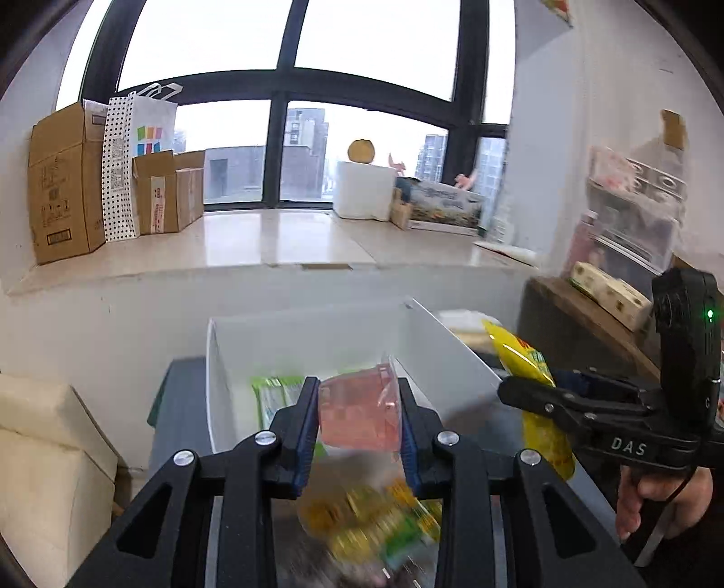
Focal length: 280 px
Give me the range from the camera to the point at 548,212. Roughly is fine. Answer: 64cm.
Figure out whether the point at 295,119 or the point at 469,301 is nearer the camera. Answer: The point at 469,301.
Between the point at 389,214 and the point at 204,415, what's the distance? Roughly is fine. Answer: 77cm.
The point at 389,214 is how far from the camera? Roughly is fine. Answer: 85cm.
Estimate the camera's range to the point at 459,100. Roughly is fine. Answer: 83cm.
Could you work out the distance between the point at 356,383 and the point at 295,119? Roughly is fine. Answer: 100cm.
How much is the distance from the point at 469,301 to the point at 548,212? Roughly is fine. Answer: 40cm.
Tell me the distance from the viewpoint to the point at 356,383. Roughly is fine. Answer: 10cm.
